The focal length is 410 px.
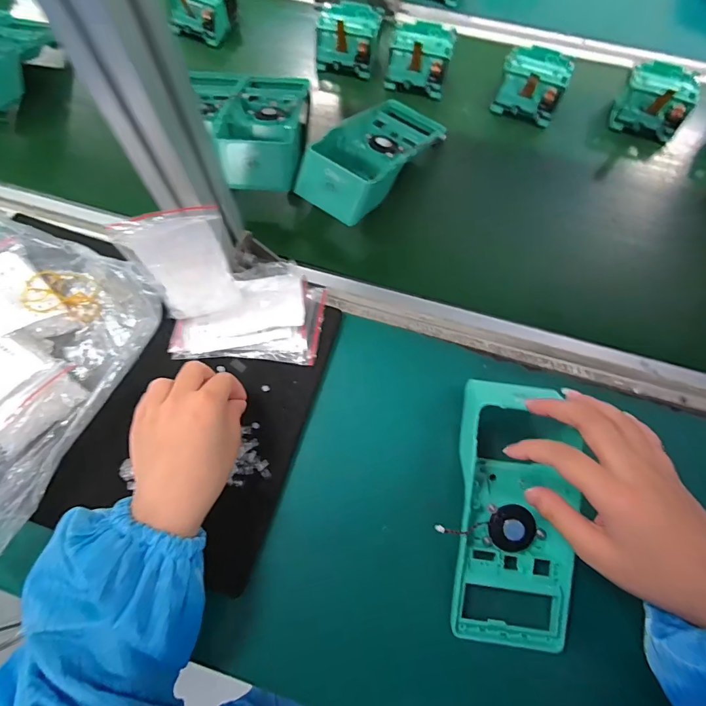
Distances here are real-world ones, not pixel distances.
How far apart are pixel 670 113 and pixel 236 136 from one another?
0.50m

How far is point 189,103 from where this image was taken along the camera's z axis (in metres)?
0.26

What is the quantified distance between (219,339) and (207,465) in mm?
130

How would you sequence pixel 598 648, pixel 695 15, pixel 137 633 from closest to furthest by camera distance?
pixel 137 633
pixel 598 648
pixel 695 15

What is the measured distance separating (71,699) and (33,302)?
0.29 meters

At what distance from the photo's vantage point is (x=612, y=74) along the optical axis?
48.3 cm

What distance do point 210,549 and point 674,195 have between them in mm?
619

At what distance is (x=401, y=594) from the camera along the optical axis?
31.6 centimetres

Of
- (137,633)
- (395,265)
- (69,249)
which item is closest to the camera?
(137,633)

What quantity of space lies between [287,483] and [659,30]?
0.92 m

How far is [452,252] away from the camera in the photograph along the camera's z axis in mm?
516

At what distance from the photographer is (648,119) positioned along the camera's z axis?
0.48 m

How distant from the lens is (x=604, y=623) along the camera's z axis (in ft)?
0.96

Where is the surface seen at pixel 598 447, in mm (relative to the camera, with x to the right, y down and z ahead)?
(150, 58, 247)

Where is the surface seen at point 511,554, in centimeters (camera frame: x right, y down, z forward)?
(11.9, 15.2, 30.6)

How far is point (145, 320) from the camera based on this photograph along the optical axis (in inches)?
14.11

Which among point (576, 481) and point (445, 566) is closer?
point (576, 481)

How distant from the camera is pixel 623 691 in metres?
0.28

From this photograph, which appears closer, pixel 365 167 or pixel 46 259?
pixel 46 259

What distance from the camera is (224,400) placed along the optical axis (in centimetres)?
29.4

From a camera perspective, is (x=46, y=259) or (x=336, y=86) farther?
(x=336, y=86)

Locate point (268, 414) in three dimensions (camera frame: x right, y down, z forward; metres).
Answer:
(-0.072, 0.053, 0.347)

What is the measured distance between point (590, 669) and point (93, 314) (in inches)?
19.51
